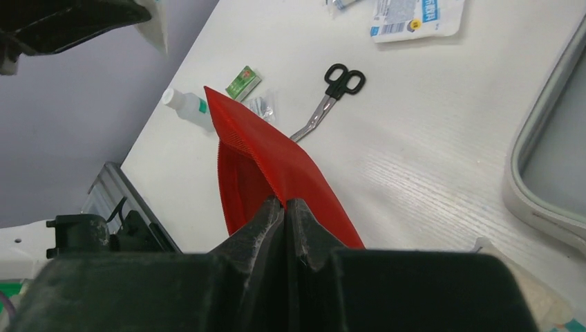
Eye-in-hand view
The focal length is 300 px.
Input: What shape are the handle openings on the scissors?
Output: The handle openings are rounded loops.
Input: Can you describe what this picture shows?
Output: A dark gripper holds a red, pouch-like item over a white table with scissors, a small bottle, some packets and a pale tray on it.
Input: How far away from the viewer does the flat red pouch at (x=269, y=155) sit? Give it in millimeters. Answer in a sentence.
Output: I'd estimate 161 mm.
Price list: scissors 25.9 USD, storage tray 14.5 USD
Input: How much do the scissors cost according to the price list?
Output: The scissors cost 25.9 USD.
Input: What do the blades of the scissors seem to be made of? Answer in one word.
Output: Metal
